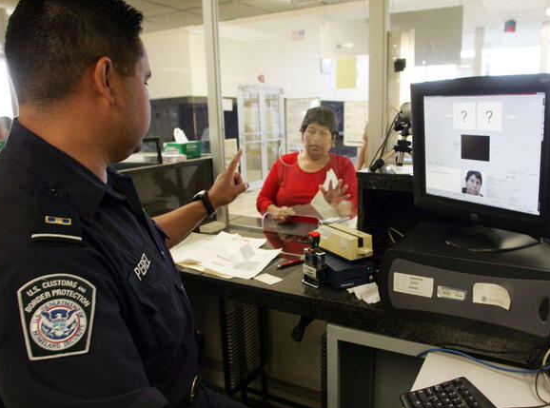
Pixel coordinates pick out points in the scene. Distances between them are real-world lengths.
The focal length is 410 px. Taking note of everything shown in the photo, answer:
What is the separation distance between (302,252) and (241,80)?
14.7 feet

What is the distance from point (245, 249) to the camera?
1664mm

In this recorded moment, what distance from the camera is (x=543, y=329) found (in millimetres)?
928

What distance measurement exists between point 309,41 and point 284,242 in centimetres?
347

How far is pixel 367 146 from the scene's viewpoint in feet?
6.11

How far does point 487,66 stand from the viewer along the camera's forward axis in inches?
175

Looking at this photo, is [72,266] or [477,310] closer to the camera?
[72,266]

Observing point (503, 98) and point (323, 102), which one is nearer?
point (503, 98)

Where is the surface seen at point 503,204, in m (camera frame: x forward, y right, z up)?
(1.05, 0.59, 0.00)

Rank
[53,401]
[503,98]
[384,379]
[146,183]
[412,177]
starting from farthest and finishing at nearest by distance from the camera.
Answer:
[146,183] → [384,379] → [412,177] → [503,98] → [53,401]

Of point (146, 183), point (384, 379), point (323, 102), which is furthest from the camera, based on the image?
point (323, 102)

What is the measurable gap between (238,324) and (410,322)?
3.37ft

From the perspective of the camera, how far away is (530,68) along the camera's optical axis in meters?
4.36

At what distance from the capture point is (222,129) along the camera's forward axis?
2223mm

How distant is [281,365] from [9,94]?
3.02 meters

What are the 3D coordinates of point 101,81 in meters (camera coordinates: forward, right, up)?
(0.80, -0.34, 0.24)

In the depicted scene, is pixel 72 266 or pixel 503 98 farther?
pixel 503 98

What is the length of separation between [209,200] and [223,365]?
980 millimetres

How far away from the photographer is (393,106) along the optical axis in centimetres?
175

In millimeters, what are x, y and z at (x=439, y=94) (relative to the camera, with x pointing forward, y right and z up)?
(1118, 450, 300)

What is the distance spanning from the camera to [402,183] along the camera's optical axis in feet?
4.48

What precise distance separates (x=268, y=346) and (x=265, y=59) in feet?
14.3

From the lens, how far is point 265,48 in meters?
5.35
